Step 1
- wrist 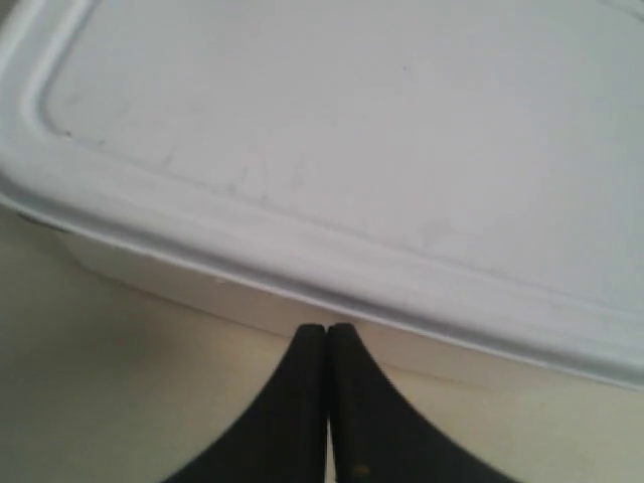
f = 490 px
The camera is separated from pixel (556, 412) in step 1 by 17 centimeters.
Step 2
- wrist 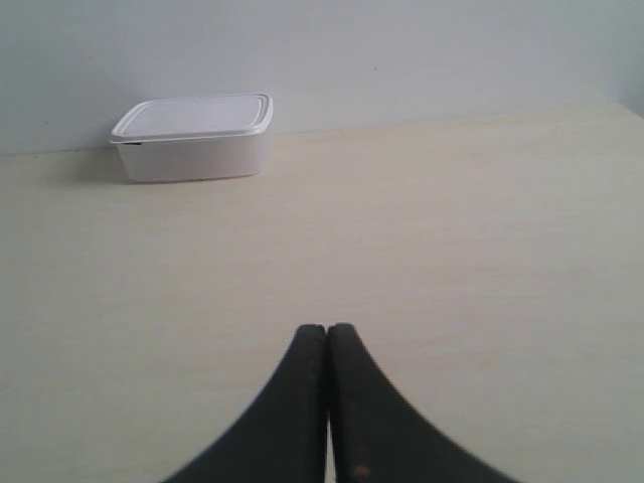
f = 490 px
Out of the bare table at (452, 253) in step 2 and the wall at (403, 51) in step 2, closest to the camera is the bare table.
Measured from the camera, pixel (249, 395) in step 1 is 16 centimeters away.
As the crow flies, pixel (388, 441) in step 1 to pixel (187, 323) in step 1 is 11 centimeters.
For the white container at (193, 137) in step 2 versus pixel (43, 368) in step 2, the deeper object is the white container at (193, 137) in step 2.
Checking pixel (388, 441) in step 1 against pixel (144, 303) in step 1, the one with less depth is pixel (388, 441) in step 1.
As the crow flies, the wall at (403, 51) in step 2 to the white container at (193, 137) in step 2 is 29 centimeters.
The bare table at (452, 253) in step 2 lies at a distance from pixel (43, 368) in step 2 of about 34 centimeters.
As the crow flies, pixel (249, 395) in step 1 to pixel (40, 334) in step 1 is 7 centimeters.
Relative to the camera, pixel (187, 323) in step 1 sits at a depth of 17 centimeters.
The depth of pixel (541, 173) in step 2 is 56 centimeters.
